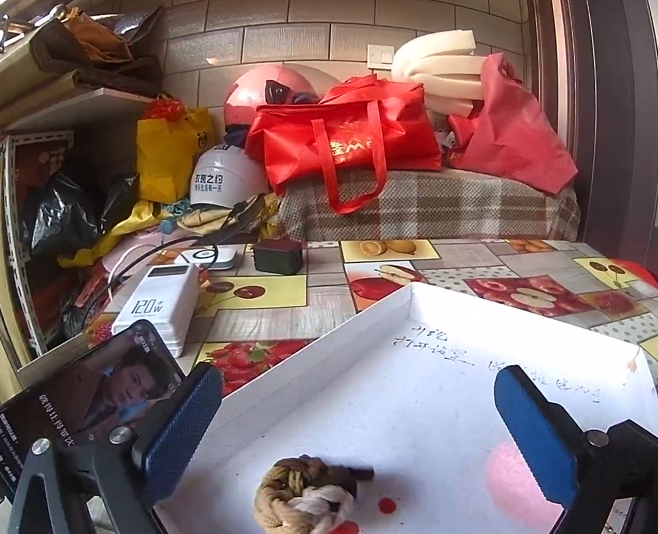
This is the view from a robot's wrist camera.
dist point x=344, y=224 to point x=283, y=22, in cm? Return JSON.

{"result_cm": 71.6}

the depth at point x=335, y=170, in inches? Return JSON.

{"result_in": 25.0}

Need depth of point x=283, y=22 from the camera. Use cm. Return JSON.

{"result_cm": 81.7}

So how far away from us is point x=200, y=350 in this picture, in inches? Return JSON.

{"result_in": 11.3}

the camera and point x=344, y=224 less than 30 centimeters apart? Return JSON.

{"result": false}

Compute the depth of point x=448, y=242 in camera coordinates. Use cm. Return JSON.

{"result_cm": 56.2}

